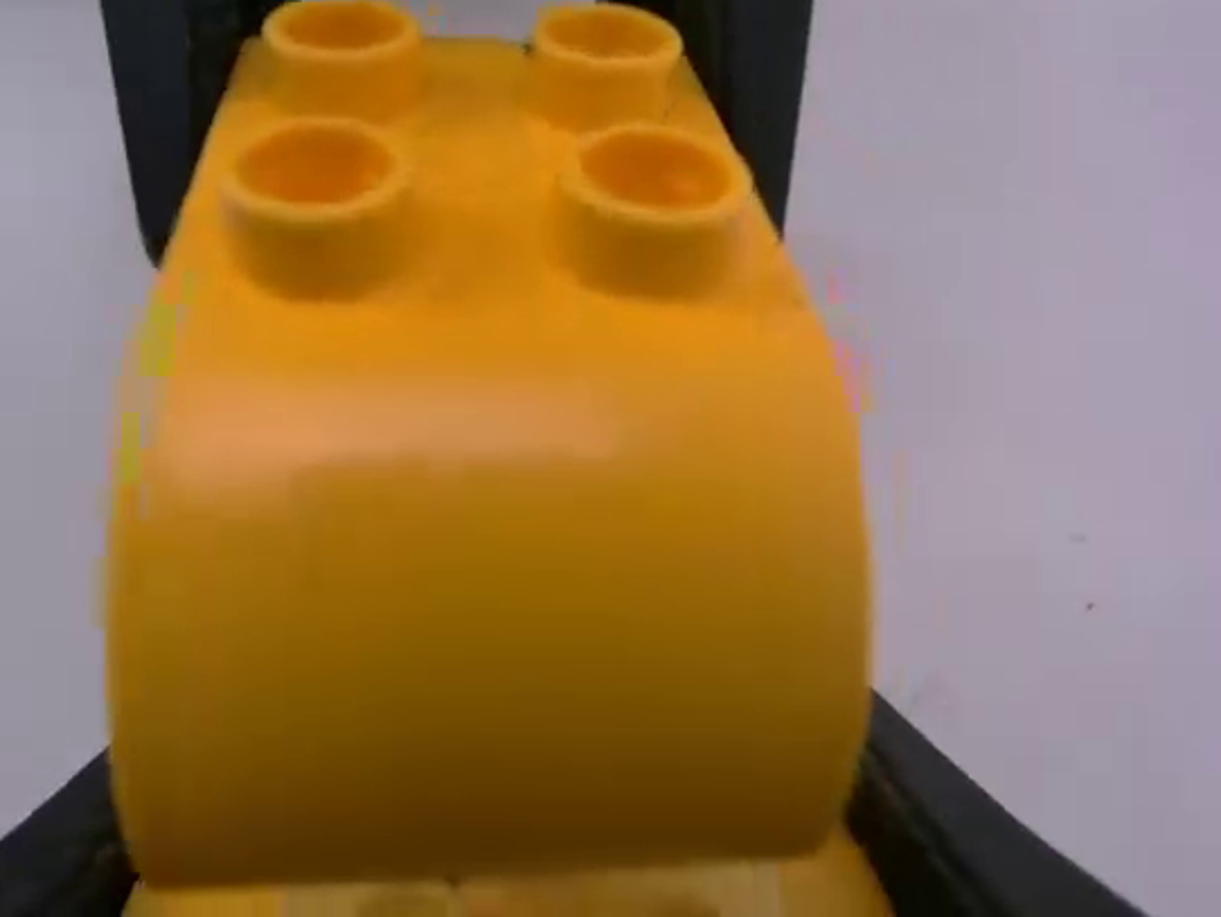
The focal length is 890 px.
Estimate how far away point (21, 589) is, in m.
0.114
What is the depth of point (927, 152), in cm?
20.3
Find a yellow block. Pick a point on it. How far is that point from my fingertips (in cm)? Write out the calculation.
Where the fingertips would meet: at (509, 710), depth ≈ 9.5 cm
Yellow block: at (487, 532), depth ≈ 5.2 cm
Ahead = object depth - fingertip depth = 5.2 - 9.5 = -4.3 cm
Right of the fingertips ≈ -0.2 cm
Down from the fingertips ≈ -2.6 cm
Straight-line distance = √(ahead² + right² + down²) = √((-4.3)² + (-0.2)² + (-2.6)²) = 5.0 cm
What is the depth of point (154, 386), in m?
0.054
